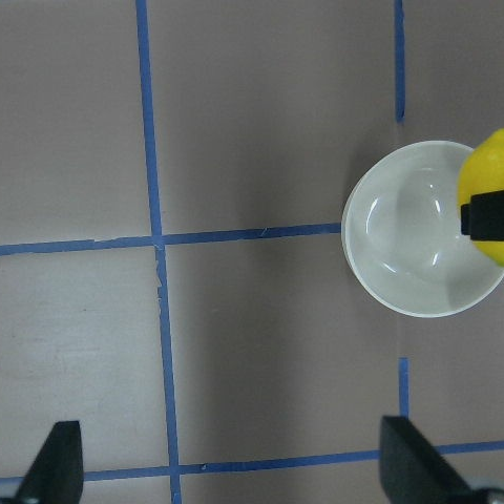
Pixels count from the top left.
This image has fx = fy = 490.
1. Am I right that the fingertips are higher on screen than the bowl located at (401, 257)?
No.
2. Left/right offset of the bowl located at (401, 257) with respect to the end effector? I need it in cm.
Right: 19.8 cm.
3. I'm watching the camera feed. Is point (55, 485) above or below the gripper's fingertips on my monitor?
Below.
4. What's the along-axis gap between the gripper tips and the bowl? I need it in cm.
32.6 cm.
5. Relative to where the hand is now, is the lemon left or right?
Right.
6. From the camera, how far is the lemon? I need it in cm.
31.2 cm.
